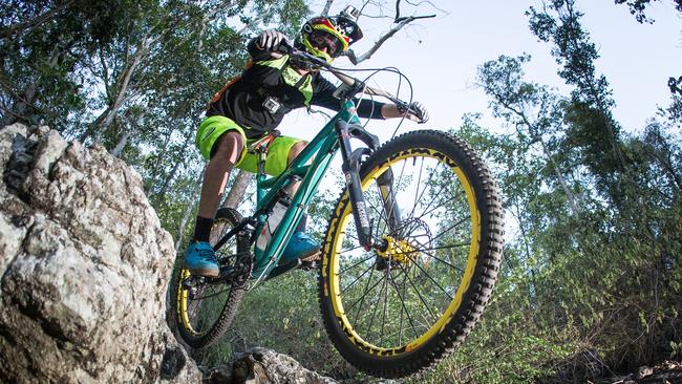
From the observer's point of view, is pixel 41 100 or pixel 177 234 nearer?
pixel 41 100

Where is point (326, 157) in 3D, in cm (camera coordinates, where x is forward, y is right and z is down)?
(332, -8, -20)

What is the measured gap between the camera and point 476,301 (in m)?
2.23

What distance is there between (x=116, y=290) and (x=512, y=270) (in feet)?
24.5

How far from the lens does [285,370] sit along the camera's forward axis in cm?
457

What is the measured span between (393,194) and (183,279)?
2.58 metres

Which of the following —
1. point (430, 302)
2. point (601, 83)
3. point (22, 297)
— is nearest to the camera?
point (22, 297)

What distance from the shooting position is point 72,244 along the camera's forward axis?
2365 mm

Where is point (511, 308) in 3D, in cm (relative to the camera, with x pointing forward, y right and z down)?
(943, 290, 199)

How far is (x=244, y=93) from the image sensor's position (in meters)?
3.98

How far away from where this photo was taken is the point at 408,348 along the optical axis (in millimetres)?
2447

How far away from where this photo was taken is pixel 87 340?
227 cm

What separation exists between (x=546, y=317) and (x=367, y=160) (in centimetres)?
806

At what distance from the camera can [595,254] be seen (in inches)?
449

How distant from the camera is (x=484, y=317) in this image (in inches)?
361

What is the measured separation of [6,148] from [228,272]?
1.60m

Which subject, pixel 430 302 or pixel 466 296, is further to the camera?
pixel 430 302

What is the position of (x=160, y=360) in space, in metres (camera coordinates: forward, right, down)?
(3.01, -0.98, 0.91)

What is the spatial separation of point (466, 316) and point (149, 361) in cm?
172

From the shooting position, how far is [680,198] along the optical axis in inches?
511

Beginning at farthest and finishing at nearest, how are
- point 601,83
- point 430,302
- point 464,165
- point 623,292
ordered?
point 601,83
point 623,292
point 430,302
point 464,165

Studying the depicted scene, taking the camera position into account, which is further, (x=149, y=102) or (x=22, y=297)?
(x=149, y=102)

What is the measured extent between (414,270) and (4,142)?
7.22 ft
